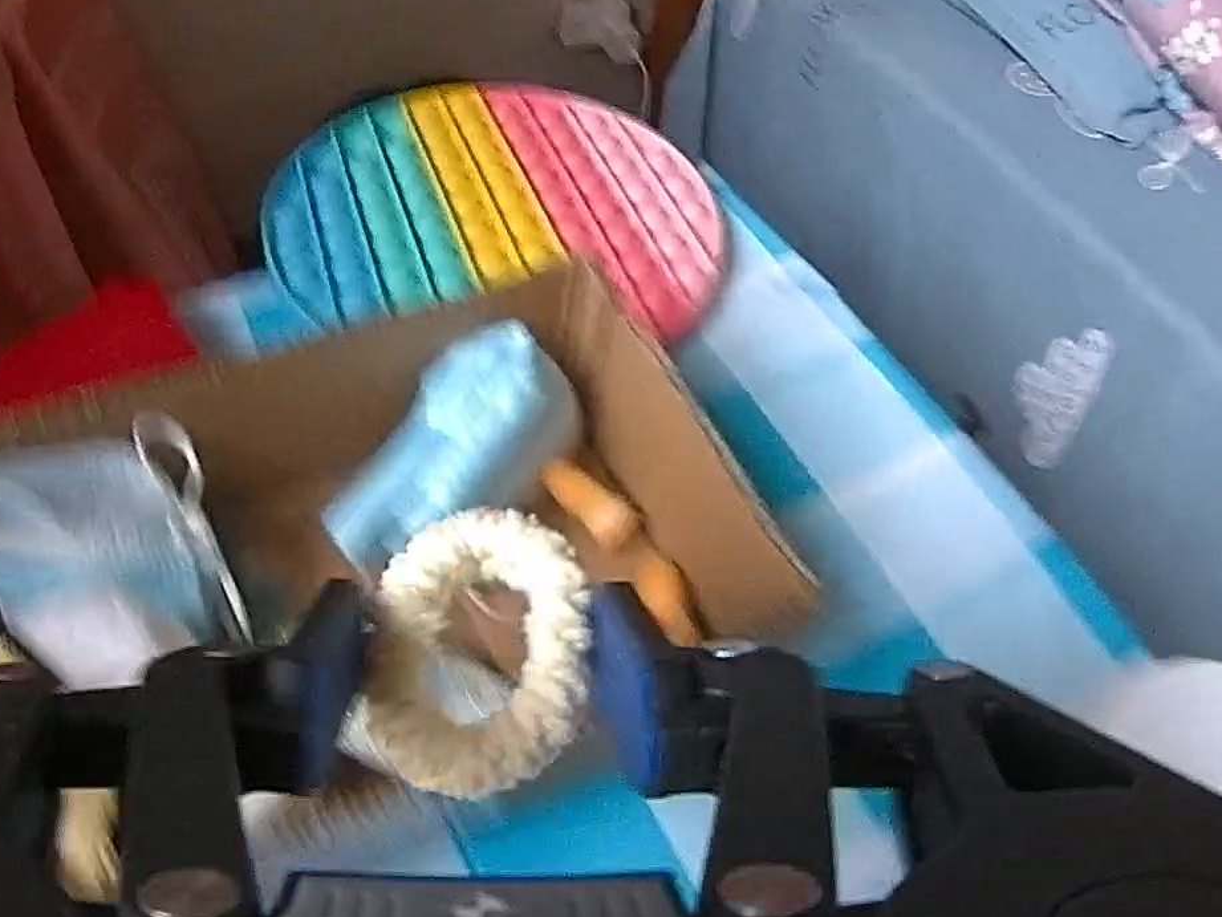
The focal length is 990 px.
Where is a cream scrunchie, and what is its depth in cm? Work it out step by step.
Location: (486, 547)
Edge pixels: (460, 796), (501, 510)
Size in the image = √((501 − 460)² + (796 − 510)²) = 289 px
Real size ≈ 4.6 cm
Depth = focal length × real size ÷ size in the image = 990 × 4.6 ÷ 289 = 15.8 cm
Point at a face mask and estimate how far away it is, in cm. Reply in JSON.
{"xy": [88, 547], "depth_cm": 24.5}
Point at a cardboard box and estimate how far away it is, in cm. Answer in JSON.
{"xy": [279, 427], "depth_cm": 30.0}
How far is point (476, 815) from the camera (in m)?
0.244
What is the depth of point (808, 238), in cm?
93.1
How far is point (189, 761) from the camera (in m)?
0.078
